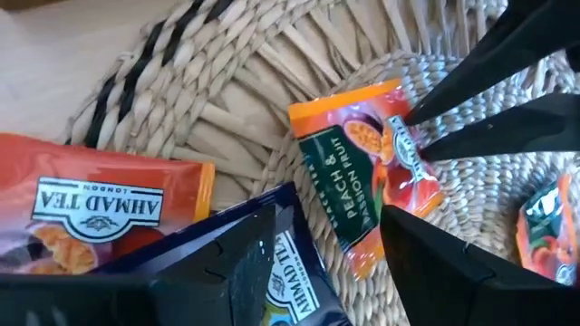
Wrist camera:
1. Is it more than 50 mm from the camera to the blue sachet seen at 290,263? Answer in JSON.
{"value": true}
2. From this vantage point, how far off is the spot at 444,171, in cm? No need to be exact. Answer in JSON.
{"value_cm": 15}
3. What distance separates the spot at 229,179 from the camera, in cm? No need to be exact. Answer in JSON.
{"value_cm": 11}
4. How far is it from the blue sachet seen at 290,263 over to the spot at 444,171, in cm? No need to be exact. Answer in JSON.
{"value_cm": 10}
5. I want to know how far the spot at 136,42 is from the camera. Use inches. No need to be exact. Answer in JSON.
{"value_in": 4}
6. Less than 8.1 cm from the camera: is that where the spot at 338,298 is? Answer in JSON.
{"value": false}
